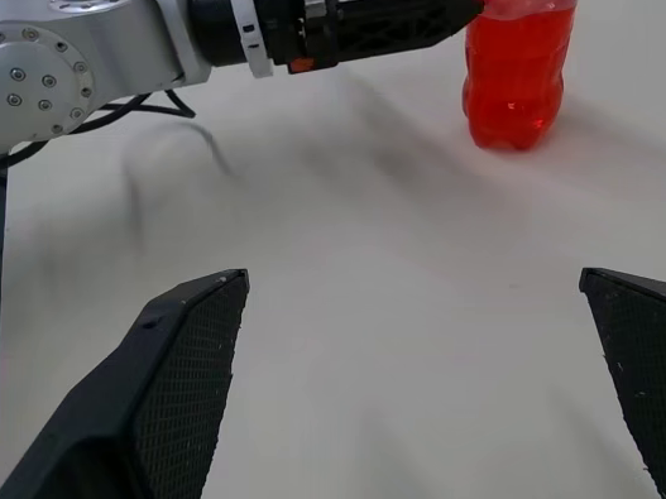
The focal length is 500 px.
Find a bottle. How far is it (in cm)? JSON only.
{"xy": [517, 39], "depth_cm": 25.1}
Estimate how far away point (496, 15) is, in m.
0.247
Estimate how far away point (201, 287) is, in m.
0.088
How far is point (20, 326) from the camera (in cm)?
27.6
